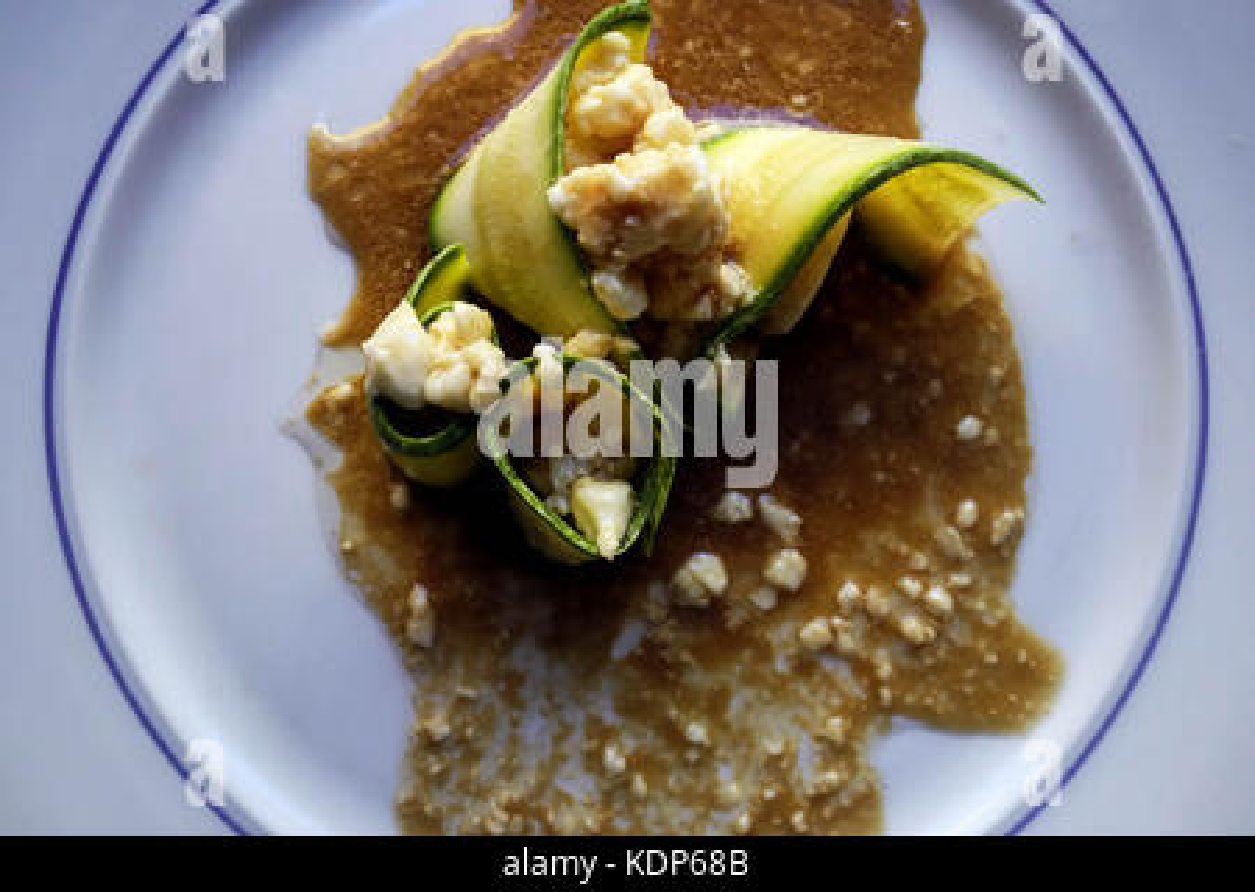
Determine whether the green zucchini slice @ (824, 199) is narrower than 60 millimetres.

Yep.

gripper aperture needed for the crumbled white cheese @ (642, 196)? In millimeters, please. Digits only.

30

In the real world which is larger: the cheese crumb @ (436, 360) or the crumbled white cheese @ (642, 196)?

crumbled white cheese

